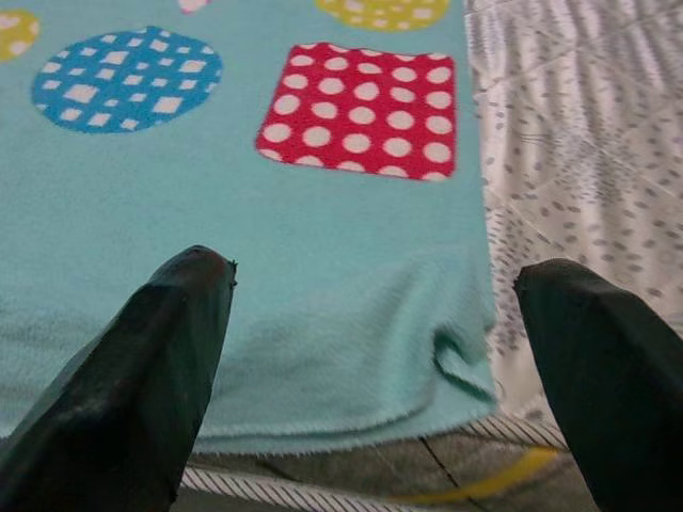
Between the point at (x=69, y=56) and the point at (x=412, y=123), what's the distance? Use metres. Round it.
Straight line: 0.27 m.
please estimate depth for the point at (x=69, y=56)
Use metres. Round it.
Its depth is about 0.34 m.
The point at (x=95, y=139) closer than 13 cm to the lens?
No.
